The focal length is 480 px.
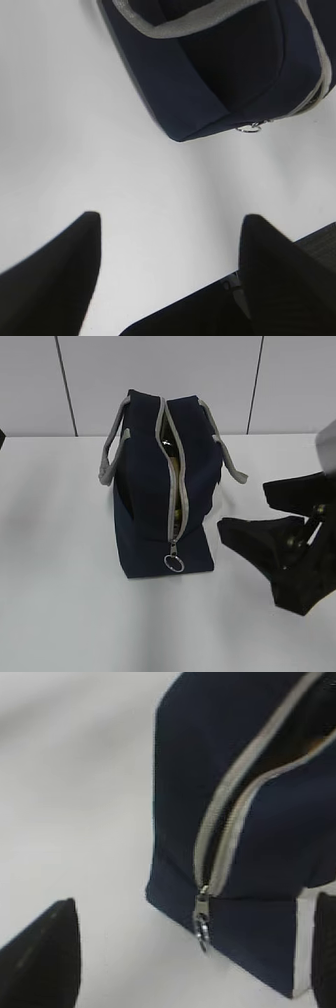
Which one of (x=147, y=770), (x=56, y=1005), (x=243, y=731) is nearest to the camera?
(x=56, y=1005)

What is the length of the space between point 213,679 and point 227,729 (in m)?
0.031

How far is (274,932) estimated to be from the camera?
30.4 cm

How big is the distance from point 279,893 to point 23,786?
12.66 inches

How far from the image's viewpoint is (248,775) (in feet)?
0.777

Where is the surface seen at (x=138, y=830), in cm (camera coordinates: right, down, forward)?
(-2.7, -0.9, 45.4)

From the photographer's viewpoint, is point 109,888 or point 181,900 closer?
point 181,900

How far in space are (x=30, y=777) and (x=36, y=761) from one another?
25 millimetres

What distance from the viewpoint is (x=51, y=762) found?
1.722 feet

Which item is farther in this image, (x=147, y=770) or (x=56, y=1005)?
(x=147, y=770)

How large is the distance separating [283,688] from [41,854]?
10.72 inches

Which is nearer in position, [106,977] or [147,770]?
[106,977]

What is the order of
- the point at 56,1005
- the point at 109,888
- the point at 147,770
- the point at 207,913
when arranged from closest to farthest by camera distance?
1. the point at 56,1005
2. the point at 207,913
3. the point at 109,888
4. the point at 147,770

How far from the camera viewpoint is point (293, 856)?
0.810 feet

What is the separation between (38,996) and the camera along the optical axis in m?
0.094

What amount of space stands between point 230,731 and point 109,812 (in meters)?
0.246

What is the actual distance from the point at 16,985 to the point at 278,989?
28.9 centimetres

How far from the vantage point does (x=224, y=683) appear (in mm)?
254

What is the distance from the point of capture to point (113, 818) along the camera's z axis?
1.528ft

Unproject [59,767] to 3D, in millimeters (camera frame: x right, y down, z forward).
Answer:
(-115, -77, 519)

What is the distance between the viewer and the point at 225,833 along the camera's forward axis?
239 millimetres

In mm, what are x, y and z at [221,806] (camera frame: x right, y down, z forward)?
(27, -17, 240)

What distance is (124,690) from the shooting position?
0.609 m
